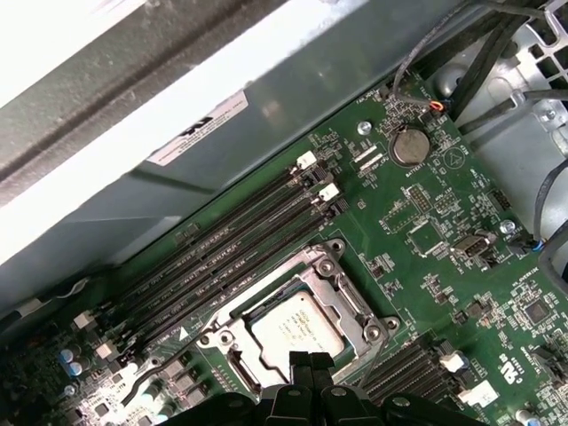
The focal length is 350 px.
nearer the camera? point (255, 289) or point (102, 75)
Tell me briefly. Should be point (102, 75).
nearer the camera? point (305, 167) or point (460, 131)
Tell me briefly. Should be point (305, 167).
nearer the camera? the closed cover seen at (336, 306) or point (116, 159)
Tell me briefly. Should be point (116, 159).
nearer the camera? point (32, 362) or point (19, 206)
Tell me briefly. Should be point (19, 206).
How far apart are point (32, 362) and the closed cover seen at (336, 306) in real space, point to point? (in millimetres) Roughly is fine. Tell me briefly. I'd say 181 mm.
